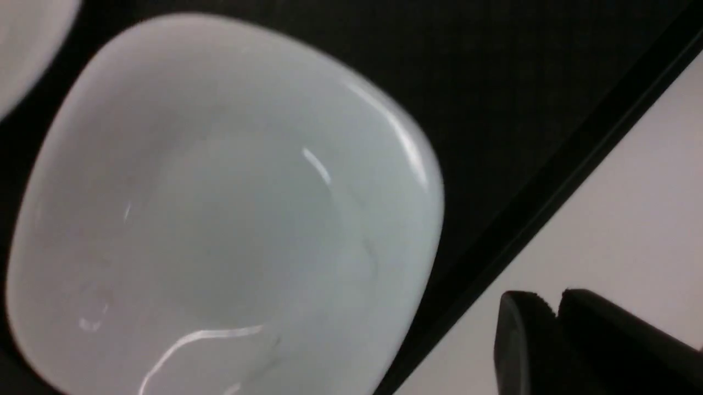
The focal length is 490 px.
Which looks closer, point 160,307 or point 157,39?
point 157,39

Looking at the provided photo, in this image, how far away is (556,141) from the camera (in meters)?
0.192

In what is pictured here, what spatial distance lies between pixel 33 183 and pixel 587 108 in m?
0.197

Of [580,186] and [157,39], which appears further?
[580,186]

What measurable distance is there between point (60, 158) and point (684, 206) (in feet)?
0.769

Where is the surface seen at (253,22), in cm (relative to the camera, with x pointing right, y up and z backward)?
(-3.6, 6.5, -17.8)

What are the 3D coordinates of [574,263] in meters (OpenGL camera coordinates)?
(0.090, -0.024, -0.203)

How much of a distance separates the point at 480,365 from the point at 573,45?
5.18 inches

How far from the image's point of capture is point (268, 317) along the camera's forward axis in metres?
0.187

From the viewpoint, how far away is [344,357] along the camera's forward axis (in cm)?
18.3

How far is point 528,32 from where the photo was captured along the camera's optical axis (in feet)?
0.611

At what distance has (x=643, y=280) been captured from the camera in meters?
0.207

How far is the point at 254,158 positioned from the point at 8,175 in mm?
87

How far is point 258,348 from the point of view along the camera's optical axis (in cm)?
18.5

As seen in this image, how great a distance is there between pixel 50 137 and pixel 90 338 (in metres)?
0.069

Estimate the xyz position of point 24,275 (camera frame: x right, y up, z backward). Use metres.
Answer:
(-0.107, -0.023, -0.162)

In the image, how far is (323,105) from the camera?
16.3 cm

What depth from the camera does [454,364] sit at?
204 millimetres

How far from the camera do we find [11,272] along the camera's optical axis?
160mm

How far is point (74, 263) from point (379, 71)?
0.127 metres

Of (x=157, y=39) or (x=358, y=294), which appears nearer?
(x=157, y=39)
